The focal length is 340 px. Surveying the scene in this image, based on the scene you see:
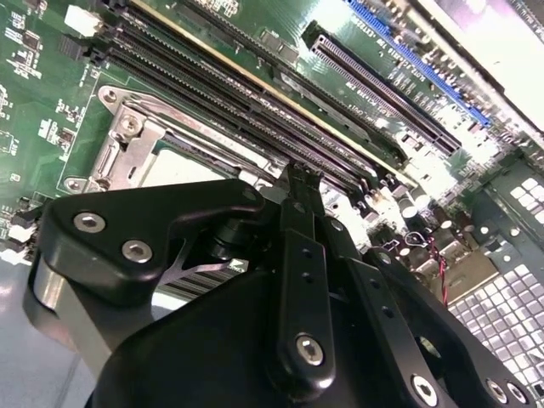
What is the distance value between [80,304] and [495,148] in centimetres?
19.5

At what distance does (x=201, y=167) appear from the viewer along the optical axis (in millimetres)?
162

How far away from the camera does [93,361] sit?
6.6 centimetres

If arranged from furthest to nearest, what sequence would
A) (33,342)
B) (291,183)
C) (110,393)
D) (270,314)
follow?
(33,342) > (291,183) > (270,314) > (110,393)

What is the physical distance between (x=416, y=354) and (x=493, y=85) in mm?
66

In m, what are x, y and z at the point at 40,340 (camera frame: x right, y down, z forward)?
(-0.120, 0.072, 0.173)

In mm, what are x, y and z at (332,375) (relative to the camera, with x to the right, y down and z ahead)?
(12, 32, 62)

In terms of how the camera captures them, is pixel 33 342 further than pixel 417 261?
No

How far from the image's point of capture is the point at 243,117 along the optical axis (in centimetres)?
15.2

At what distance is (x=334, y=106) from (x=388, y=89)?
0.075 ft

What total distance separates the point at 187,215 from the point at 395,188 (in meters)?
0.110

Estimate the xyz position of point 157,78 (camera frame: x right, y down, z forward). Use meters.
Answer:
(-0.046, -0.050, 0.136)

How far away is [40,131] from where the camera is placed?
15.3 centimetres

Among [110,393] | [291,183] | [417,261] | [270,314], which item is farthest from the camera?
[417,261]

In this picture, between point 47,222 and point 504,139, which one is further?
point 504,139

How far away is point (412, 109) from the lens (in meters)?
0.146

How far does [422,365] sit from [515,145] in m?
0.154

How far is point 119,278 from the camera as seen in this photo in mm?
67

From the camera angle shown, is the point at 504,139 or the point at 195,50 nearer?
the point at 195,50

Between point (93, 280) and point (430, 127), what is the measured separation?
146mm

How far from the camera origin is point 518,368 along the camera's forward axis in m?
0.162

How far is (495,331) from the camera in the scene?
0.569 feet

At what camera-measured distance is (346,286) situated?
96 millimetres
